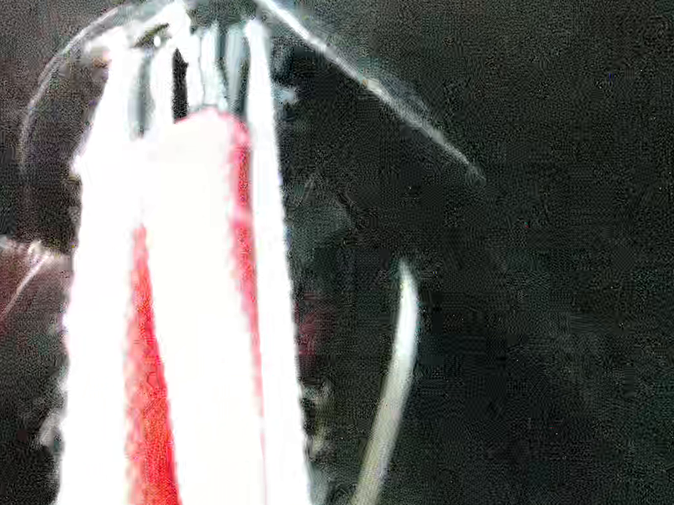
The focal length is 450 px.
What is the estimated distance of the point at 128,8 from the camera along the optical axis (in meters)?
0.06

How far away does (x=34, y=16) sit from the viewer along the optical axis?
0.195 feet

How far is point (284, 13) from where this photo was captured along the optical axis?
0.07 metres

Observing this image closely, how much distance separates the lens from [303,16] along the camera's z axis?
7.1 cm

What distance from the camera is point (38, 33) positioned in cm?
6.1
